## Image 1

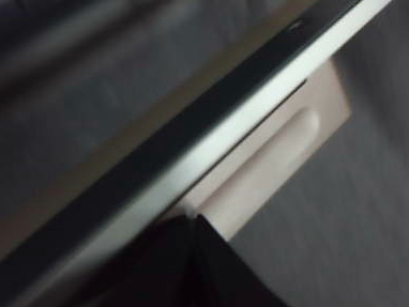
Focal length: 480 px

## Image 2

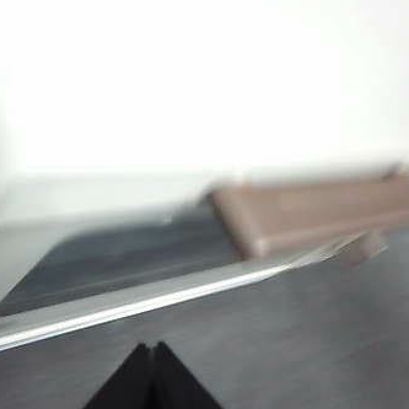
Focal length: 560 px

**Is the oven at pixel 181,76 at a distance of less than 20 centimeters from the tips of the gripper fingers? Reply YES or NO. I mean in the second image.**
YES.

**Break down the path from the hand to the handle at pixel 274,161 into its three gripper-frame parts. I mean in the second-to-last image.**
2.5 centimeters to the right, 0.3 centimeters up, 3.2 centimeters forward.

